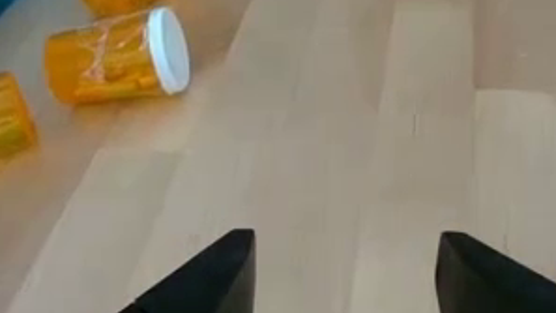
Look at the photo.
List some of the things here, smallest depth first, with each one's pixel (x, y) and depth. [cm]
1. orange pill bottle: [139, 55]; 31.6 cm
2. white bottle cap: [167, 44]; 32.3 cm

